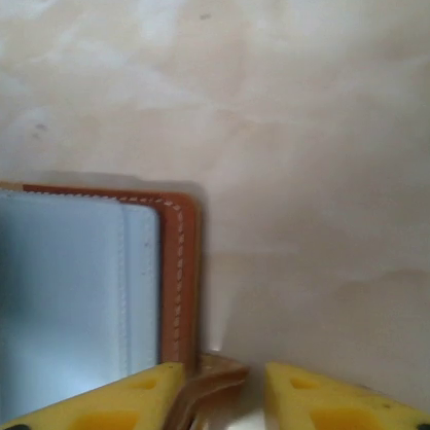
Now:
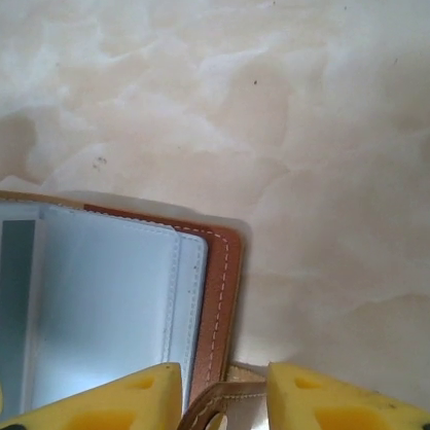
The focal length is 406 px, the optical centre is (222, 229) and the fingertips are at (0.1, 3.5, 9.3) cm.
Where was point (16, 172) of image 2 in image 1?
out of view
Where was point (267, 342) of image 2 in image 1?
[238, 326]
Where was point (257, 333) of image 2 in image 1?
[225, 317]
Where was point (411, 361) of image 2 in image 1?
[407, 349]
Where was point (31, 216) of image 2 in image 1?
out of view
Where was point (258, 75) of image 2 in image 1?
[209, 7]
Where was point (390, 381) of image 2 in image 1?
[381, 372]
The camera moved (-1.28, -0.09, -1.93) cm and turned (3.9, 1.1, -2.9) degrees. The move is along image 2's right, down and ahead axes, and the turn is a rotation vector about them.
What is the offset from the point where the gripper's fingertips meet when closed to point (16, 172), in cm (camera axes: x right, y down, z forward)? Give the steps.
Same point in image 1: out of view, so can't triangulate
Depth by eye ≈ 15.7 cm
Right of the camera = (x - centre x) · depth / focal length = (16 - 222) · 15.7 / 406 = -8.0 cm
Down from the camera = (y - centre y) · depth / focal length = (172 - 229) · 15.7 / 406 = -2.2 cm
Offset = (right, down, depth) - fingertips = (-8.0, -2.2, 15.7) - (0.1, 3.5, 9.3) = (-8.1, -5.7, 6.4) cm
Between the fingers? no
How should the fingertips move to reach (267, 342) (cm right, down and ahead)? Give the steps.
Same point in image 1: (238, 326)
Lens distortion: small
Without the rotation = (238, 326) rotated by (-3.9, -1.1, 2.9) degrees = (225, 356)
Disparity in x = 225 - 267 = -42 px
Pixels from centre = 225 - 222 = 3 px
Depth = (focal length · move right - pixels from centre · move ahead) / disparity = (406 · (-1.28) - 3 · (-1.93)) / (-42) = (-519.68 - (-5.79)) / (-42) = -513.89 / (-42) = 12.2 cm
Right of the camera = (x - centre x) · depth / focal length = (267 - 222) · 12.2 / 406 = 1.4 cm
Down from the camera = (y - centre y) · depth / focal length = (342 - 229) · 12.2 / 406 = 3.4 cm
Offset = (right, down, depth) - fingertips = (1.4, 3.4, 12.2) - (0.1, 3.5, 9.3) = (1.3, -0.1, 2.9) cm
Between the fingers? no
